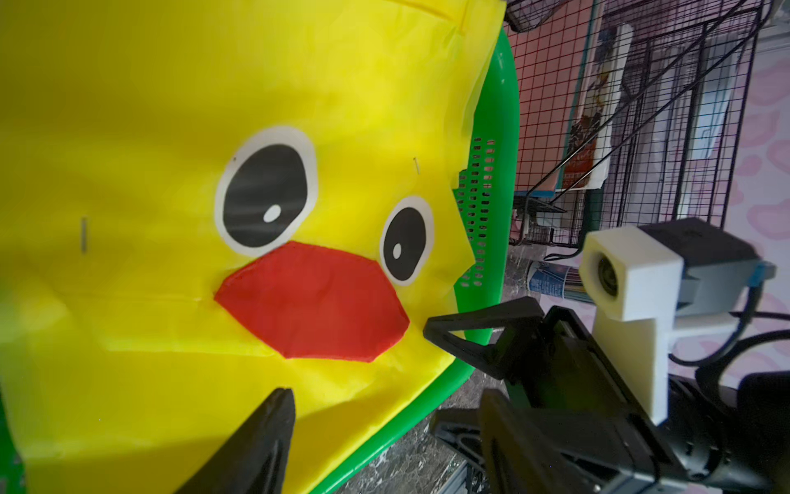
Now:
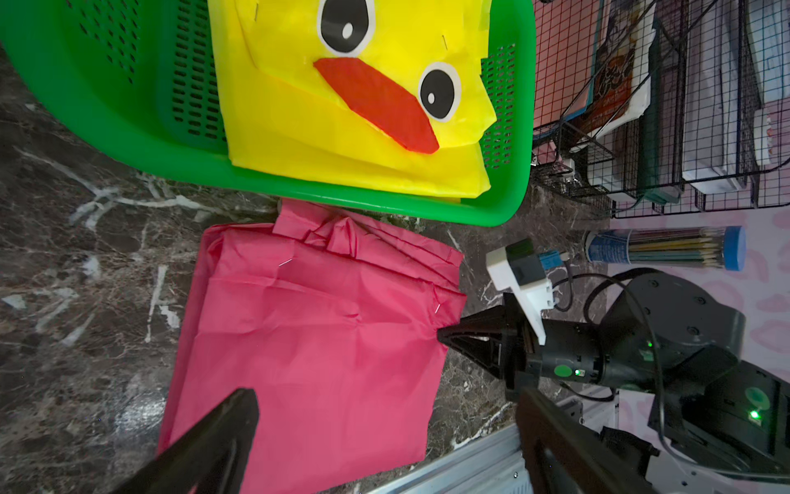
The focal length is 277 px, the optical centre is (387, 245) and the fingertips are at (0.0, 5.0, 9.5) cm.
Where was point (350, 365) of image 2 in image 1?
out of view
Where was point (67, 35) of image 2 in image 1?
out of view
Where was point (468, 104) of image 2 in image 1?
[443, 246]
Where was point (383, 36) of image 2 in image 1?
[331, 196]
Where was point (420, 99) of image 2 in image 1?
[383, 260]
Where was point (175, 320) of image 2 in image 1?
out of view
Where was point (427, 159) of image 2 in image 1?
[396, 352]
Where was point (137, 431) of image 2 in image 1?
out of view
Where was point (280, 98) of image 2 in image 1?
[155, 388]
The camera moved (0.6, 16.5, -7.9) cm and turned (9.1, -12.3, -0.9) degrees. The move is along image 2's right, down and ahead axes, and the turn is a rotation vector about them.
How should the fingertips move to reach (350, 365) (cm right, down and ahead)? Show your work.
Same point in image 1: out of view, so can't triangulate
Depth ≈ 28.4 cm
Right of the camera ≈ -3.8 cm
Down from the camera ≈ 11.5 cm
Offset = (right, down, depth) − fingertips = (-3.8, 11.5, 28.4) − (0.0, 5.0, 9.5) = (-3.8, 6.5, 18.9) cm
Would the fingertips close on that exact spot? no
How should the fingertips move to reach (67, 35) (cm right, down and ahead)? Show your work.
Same point in image 1: out of view, so can't triangulate
Depth ≈ 12.4 cm
Right of the camera ≈ -14.4 cm
Down from the camera ≈ -8.9 cm
Offset = (right, down, depth) − fingertips = (-14.4, -8.9, 12.4) − (0.0, 5.0, 9.5) = (-14.4, -13.9, 2.9) cm
Would the fingertips close on that exact spot? no
